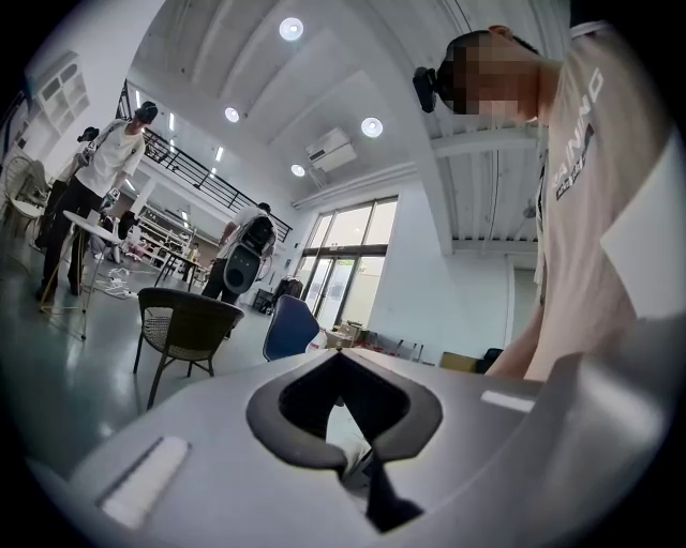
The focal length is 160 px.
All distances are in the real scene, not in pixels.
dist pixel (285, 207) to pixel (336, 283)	406.9 cm
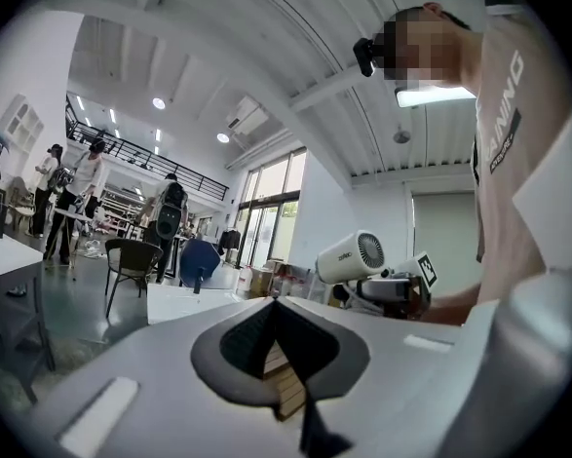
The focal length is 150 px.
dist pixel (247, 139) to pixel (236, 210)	319.6 cm
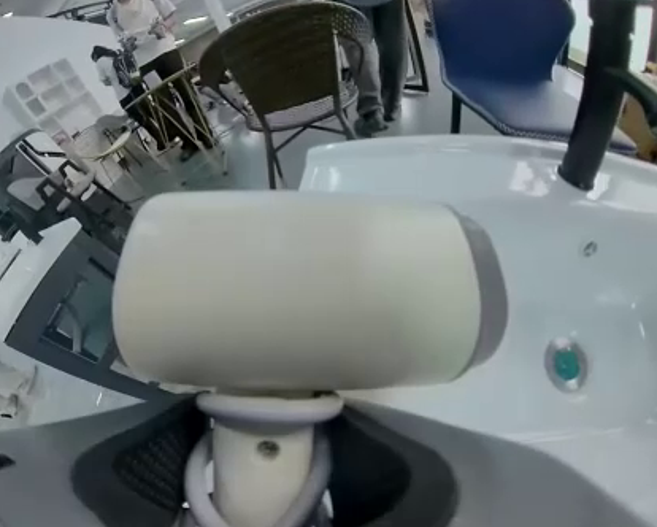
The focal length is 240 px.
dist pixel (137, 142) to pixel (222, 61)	320.1 cm
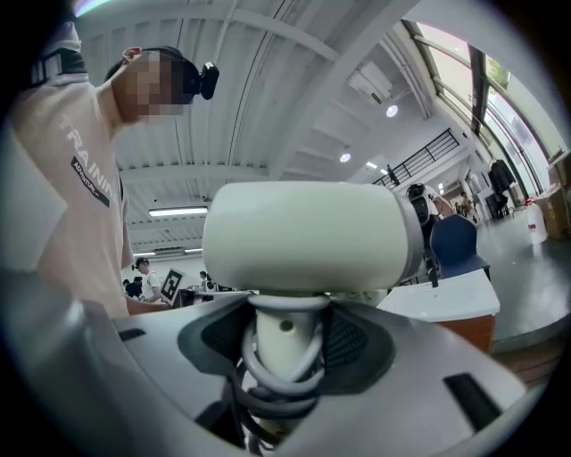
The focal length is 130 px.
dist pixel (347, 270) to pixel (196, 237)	568.3 cm
